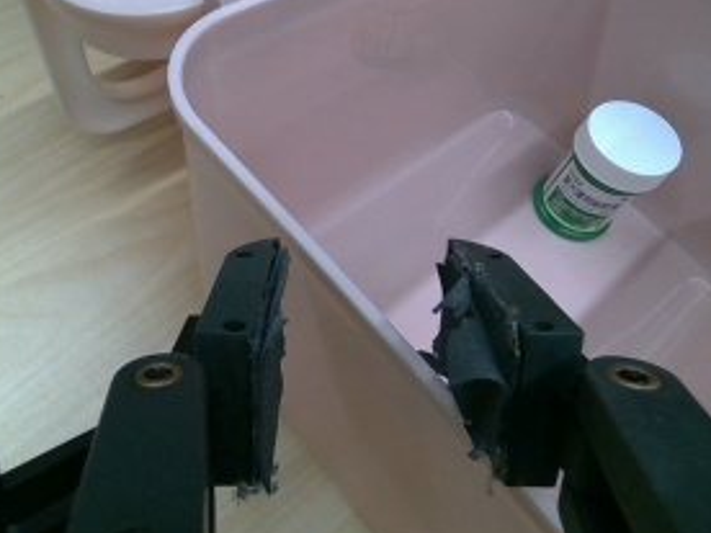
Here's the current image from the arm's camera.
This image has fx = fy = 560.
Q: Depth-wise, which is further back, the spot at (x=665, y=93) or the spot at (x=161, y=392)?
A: The spot at (x=665, y=93).
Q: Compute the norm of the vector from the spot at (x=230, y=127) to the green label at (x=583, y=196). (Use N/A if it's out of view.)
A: 16.5cm.
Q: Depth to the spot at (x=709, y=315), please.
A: 27.1cm.
